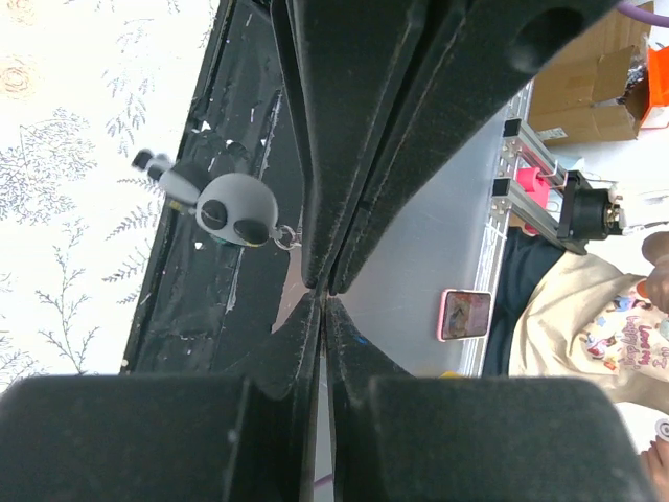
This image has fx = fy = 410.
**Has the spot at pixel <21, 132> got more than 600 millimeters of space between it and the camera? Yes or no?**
No

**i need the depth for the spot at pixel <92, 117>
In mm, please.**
281

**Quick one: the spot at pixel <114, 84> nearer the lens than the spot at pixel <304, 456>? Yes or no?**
No

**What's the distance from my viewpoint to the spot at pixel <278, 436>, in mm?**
49

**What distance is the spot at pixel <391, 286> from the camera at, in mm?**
522

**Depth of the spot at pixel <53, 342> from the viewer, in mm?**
275

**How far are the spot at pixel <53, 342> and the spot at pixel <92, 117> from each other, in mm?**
156

